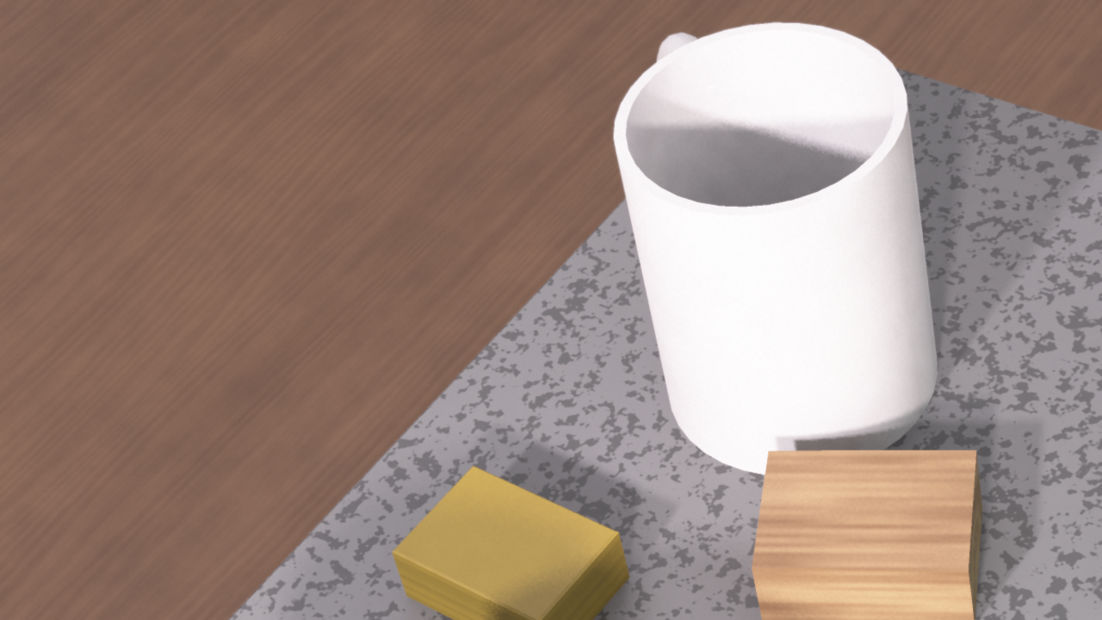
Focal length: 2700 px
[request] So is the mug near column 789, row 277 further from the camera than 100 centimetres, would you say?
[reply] No.
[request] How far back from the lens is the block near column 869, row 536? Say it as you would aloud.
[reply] Sixty-six centimetres.
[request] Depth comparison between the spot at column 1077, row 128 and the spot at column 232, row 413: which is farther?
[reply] The spot at column 232, row 413.
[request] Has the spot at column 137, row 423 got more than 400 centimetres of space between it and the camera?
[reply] No.
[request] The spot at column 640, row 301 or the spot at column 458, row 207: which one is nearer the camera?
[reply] The spot at column 640, row 301.
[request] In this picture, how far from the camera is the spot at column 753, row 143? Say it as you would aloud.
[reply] Seventy-two centimetres.
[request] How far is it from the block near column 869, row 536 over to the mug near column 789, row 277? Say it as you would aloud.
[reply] Seven centimetres.
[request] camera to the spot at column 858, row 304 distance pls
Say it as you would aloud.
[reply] Sixty-seven centimetres.
